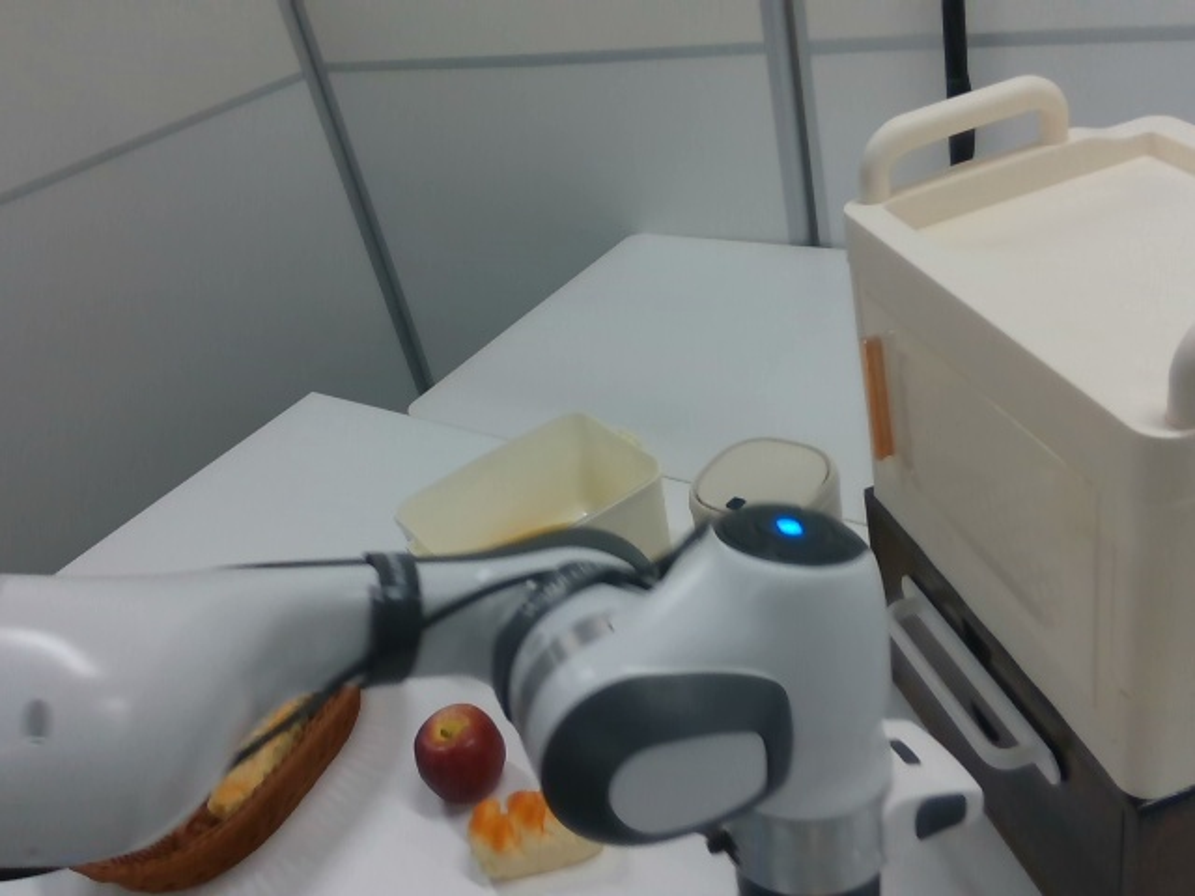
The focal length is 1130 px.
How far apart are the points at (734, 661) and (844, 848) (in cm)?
12.2
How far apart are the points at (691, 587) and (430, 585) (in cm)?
13.6
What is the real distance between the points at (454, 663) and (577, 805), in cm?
12.0
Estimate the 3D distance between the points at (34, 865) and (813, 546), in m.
0.327
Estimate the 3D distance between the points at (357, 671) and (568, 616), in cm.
11.0
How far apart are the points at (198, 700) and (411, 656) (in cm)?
14.3
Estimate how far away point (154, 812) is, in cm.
41.9
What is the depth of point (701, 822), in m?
0.484
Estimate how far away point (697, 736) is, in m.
0.467
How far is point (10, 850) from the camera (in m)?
0.397
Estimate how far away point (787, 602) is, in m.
0.481
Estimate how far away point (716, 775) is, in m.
0.477
